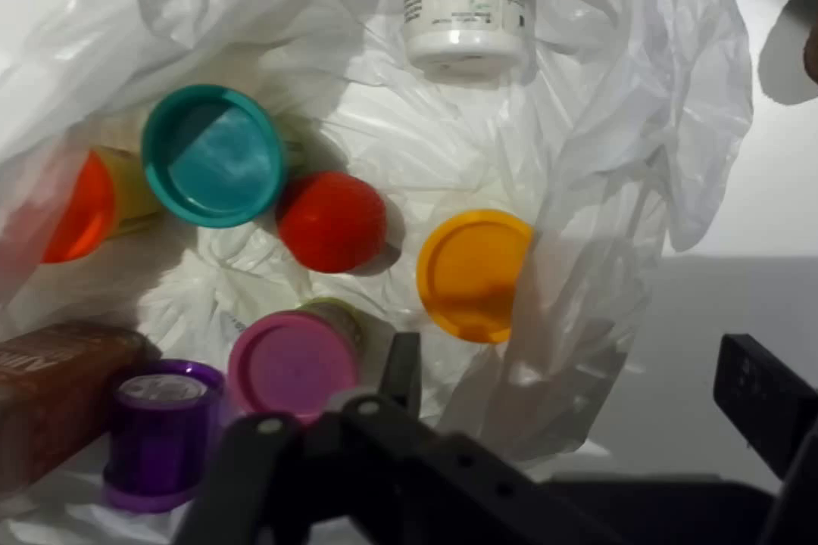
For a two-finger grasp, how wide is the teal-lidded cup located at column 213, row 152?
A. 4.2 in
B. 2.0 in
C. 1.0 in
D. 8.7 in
B
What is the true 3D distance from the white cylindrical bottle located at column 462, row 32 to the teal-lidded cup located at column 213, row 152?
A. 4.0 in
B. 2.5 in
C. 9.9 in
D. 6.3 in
A
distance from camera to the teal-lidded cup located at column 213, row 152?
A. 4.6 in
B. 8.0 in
B
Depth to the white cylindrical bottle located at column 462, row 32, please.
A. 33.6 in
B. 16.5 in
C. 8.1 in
C
